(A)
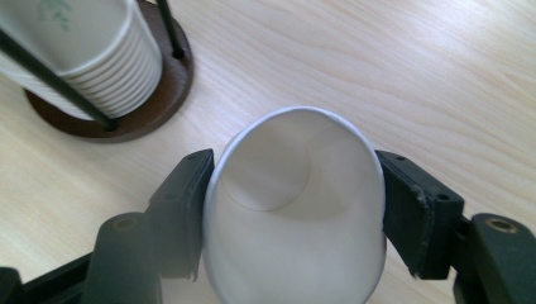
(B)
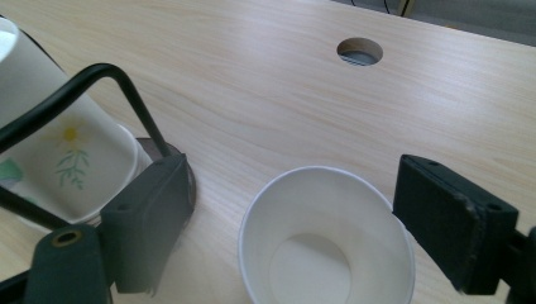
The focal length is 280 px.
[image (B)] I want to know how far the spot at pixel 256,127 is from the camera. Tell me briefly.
Depth: 0.249 meters.
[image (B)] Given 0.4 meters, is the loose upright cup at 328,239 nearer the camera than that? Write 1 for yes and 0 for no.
1
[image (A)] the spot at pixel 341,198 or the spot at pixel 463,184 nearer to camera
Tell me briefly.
The spot at pixel 341,198, it seems.
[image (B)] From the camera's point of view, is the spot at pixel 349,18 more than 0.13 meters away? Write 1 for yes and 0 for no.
1
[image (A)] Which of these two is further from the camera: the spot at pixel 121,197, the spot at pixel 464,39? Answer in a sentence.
It's the spot at pixel 464,39.
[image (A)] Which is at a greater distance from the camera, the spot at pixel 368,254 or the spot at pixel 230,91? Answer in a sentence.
The spot at pixel 230,91 is more distant.
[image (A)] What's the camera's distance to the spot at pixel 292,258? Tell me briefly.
About 0.106 meters.
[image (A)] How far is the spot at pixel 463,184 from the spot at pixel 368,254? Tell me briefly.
Around 0.140 meters, point to point.
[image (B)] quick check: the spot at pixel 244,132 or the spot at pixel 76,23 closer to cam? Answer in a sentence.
The spot at pixel 244,132 sits closer.
